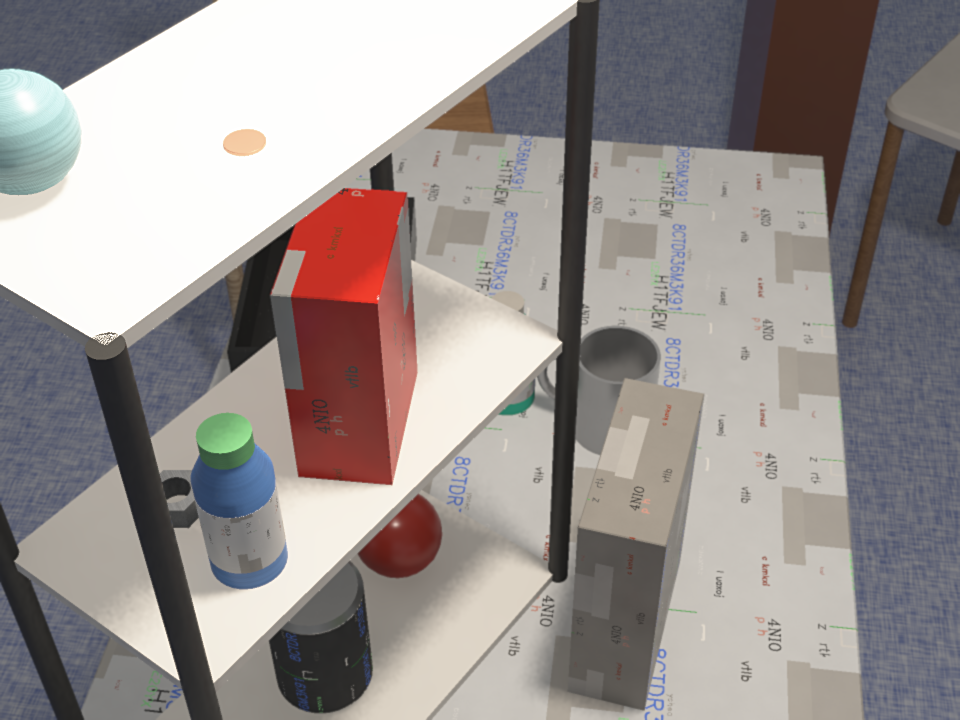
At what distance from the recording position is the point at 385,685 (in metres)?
1.049

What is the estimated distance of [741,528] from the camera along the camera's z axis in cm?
116.8

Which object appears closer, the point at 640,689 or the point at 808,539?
the point at 640,689

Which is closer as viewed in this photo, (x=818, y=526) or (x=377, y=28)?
(x=377, y=28)

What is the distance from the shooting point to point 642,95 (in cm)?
301.5

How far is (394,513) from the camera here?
843 mm

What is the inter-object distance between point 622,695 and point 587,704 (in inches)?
1.16

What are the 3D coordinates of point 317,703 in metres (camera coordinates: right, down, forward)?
(-0.121, 0.255, 1.018)

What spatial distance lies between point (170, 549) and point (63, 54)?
2.761 metres

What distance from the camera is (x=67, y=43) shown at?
319.9 centimetres

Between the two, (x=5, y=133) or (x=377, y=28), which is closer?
(x=5, y=133)

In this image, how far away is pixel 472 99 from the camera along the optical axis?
2.178m

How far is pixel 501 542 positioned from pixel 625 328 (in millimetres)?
223

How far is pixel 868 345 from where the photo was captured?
2.428 meters

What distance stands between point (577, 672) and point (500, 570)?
12.8 centimetres

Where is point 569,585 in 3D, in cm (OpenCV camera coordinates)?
(7.4, 18.5, 112.7)

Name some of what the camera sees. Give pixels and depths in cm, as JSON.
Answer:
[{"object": "bottle", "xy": [238, 504], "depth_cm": 74.4}, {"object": "can", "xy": [326, 647], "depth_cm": 97.1}]

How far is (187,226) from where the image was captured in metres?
0.621
